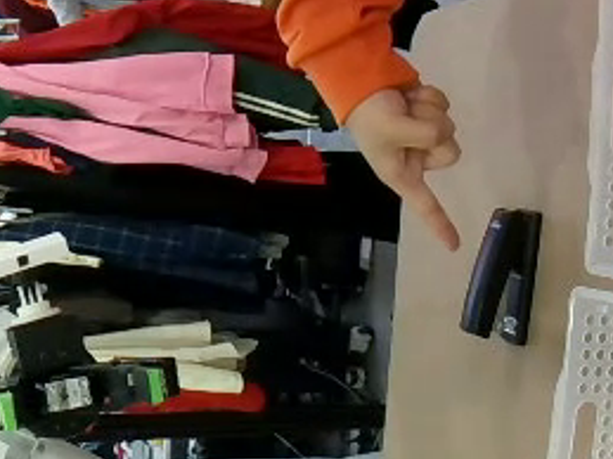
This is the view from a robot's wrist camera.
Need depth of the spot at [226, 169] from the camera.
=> 186.4 cm
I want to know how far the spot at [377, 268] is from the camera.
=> 330.3 cm
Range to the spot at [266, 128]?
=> 192.9 cm
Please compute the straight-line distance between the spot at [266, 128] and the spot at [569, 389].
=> 142.4 cm
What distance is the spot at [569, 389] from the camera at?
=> 57.1 cm
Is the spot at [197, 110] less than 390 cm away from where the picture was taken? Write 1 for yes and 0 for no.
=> 1
